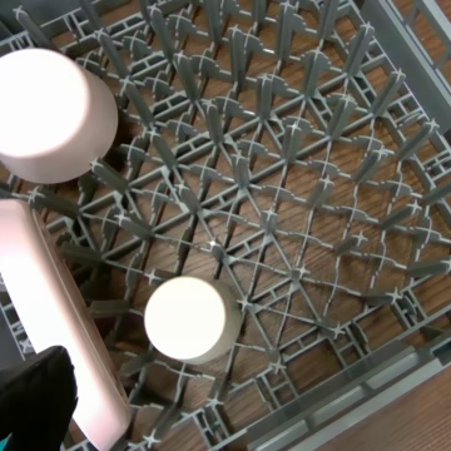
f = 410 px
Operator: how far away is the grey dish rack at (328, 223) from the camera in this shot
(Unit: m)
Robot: 0.410 m
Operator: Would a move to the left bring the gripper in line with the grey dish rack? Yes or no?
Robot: no
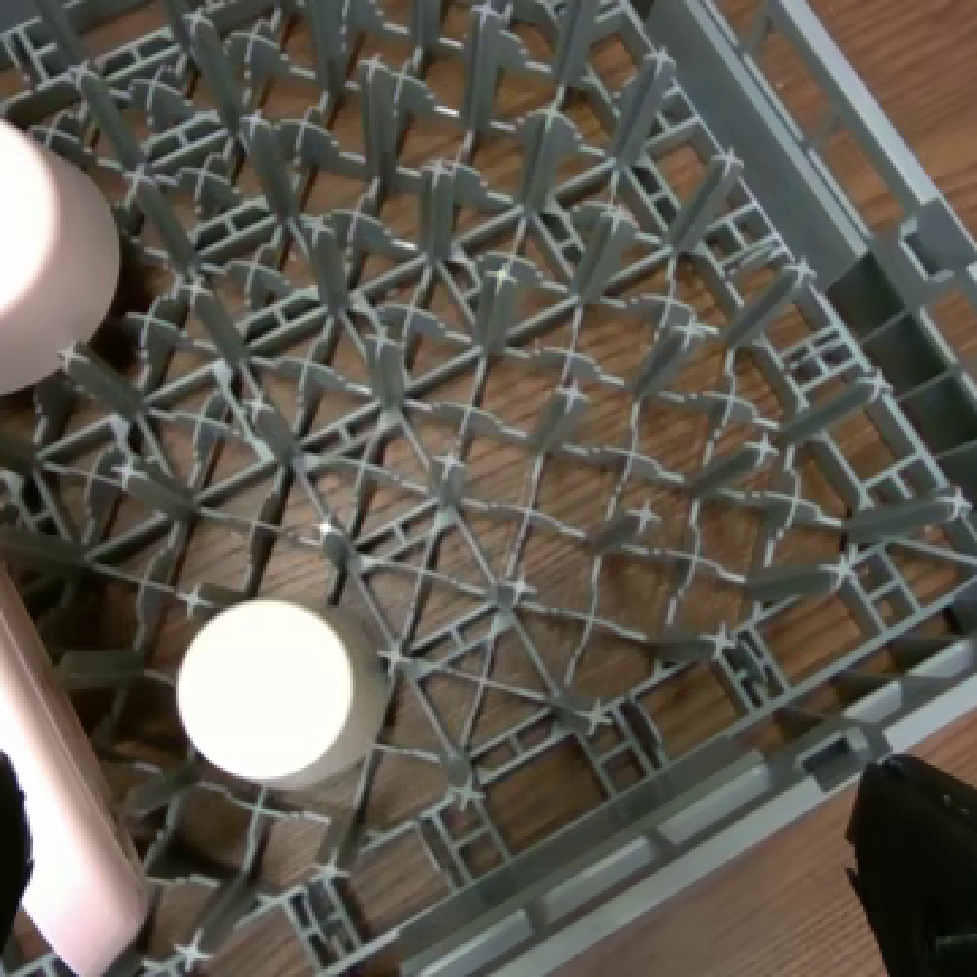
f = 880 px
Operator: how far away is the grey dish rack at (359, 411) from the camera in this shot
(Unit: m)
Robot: 0.410 m
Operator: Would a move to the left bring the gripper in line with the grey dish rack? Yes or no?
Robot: yes
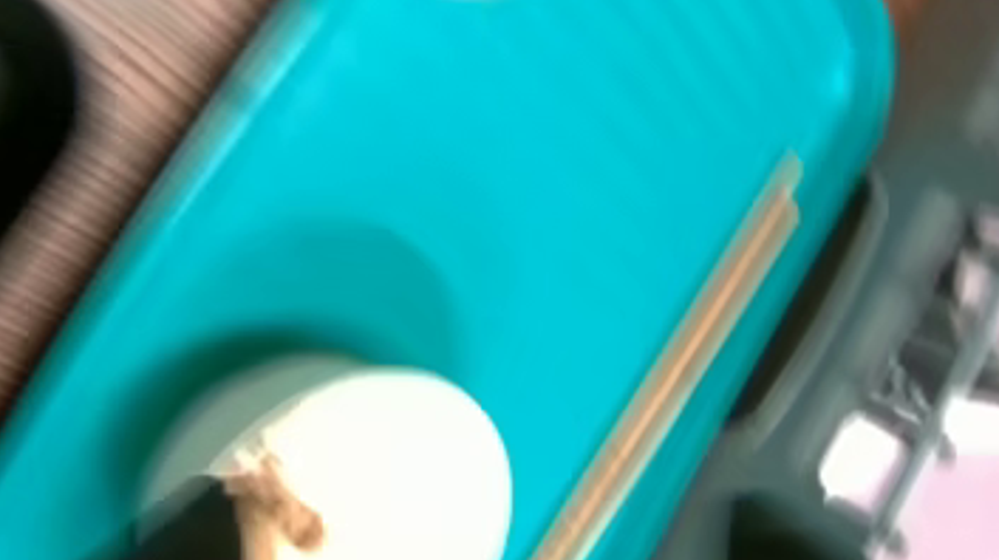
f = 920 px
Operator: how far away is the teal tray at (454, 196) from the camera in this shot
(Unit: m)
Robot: 0.313 m
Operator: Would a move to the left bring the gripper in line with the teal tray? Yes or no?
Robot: yes
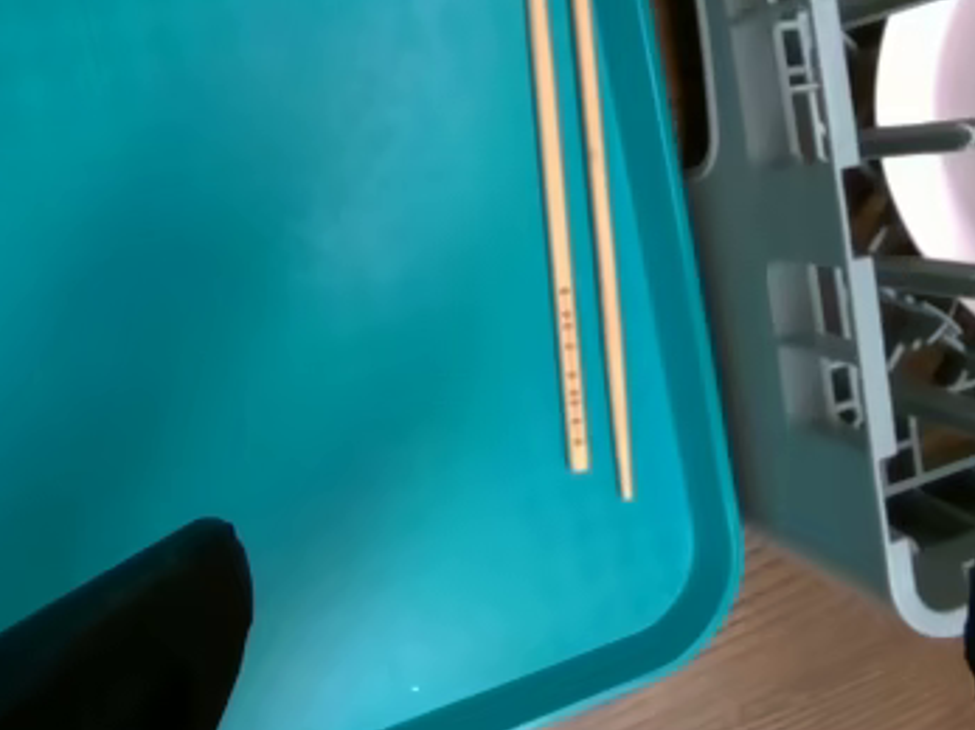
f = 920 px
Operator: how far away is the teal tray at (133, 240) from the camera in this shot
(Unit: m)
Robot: 0.304 m
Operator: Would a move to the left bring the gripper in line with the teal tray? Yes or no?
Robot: yes
